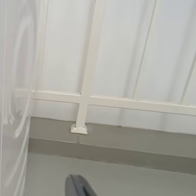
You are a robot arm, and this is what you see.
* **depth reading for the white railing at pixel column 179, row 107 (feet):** 4.8
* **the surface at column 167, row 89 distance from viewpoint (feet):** 5.0
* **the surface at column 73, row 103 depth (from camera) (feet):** 4.8
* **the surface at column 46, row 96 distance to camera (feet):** 4.7
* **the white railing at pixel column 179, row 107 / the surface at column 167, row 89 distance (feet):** 0.3
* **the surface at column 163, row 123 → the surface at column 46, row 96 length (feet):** 2.0
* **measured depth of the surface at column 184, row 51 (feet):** 4.8
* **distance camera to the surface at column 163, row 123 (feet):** 5.3
